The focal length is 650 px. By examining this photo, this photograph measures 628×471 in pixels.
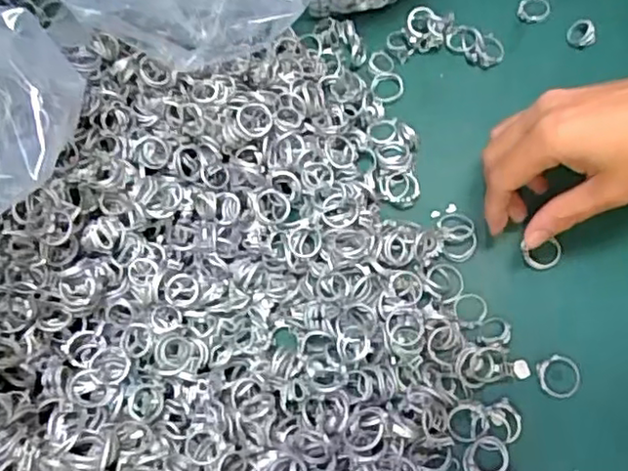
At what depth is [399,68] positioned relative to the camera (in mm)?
448

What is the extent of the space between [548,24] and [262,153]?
21.2 centimetres

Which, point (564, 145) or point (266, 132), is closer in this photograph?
point (564, 145)

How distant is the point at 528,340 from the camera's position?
354 mm

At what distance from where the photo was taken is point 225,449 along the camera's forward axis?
344 mm

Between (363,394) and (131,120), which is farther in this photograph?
(131,120)

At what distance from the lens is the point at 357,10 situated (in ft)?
1.54

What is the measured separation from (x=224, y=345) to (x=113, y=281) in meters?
0.07

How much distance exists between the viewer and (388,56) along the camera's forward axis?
0.45 metres

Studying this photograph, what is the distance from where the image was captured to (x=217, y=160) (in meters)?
0.41

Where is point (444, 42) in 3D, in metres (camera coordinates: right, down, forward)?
(0.089, -0.132, 0.441)

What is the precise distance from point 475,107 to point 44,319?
0.956 feet

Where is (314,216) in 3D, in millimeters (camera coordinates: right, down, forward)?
(1, -11, 394)

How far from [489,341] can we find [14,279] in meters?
0.26

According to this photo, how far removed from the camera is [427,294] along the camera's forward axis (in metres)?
0.37

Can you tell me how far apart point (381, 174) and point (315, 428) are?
6.33 inches

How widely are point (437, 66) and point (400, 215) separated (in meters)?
0.12

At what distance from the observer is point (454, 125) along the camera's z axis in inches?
16.48

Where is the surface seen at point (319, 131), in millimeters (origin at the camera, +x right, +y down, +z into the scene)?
(4, -66, 413)

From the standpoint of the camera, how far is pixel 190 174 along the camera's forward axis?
16.59 inches

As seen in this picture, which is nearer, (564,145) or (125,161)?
(564,145)

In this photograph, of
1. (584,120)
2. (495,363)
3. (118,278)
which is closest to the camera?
(584,120)

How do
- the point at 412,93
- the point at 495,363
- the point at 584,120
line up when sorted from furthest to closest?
the point at 412,93 > the point at 495,363 > the point at 584,120
